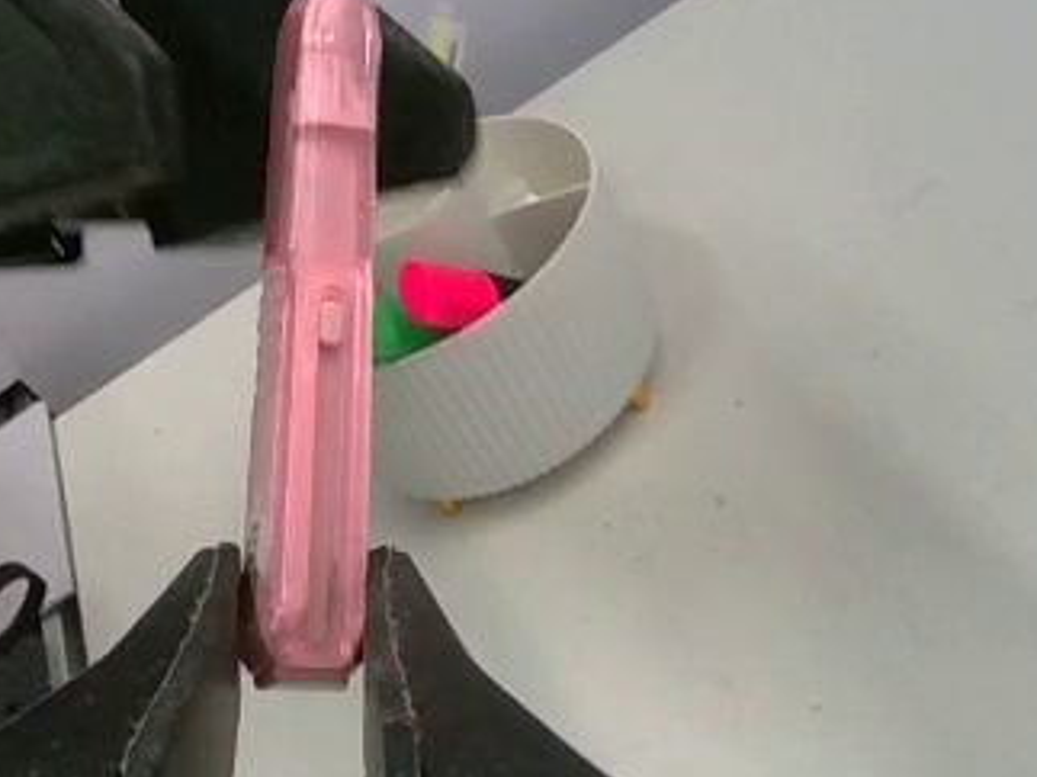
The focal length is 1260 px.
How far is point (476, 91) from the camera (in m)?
0.76
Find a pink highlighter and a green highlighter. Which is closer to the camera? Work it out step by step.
Pink highlighter: pixel (313, 406), depth ~ 14.0 cm
Green highlighter: pixel (399, 335), depth ~ 45.1 cm
Compare the depths: 14.0 < 45.1
Closer: pink highlighter
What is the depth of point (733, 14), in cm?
67.9
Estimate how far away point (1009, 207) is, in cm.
47.8
